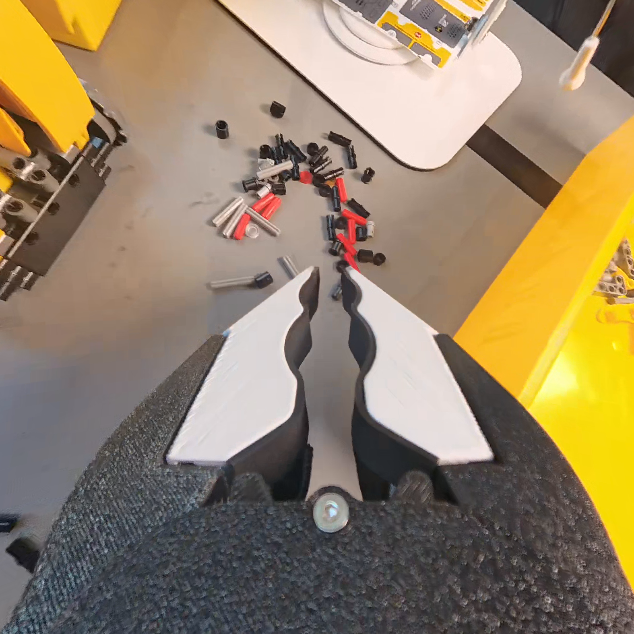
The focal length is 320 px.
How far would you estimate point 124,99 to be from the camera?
19.7cm

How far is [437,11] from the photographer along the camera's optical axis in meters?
0.24

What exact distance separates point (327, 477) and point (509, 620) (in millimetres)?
139

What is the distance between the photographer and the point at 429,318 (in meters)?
0.20

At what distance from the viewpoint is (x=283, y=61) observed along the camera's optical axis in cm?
22.1

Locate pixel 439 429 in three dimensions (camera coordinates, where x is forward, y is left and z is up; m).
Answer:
(0.068, -0.026, -0.024)

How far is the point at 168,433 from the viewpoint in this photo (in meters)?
0.07

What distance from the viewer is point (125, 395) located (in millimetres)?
166

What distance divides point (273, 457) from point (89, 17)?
0.26 m

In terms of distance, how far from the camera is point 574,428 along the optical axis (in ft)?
0.64

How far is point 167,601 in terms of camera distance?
0.05 m

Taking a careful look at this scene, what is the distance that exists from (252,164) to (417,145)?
0.12 m

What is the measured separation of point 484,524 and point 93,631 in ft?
0.18

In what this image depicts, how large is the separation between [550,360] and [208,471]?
9.2cm

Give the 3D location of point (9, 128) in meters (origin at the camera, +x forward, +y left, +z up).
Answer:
(0.122, 0.112, 0.069)

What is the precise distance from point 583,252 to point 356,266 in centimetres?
11.0

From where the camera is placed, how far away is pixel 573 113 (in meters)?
0.26

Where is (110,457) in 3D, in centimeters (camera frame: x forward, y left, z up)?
(6.7, 4.0, -2.7)
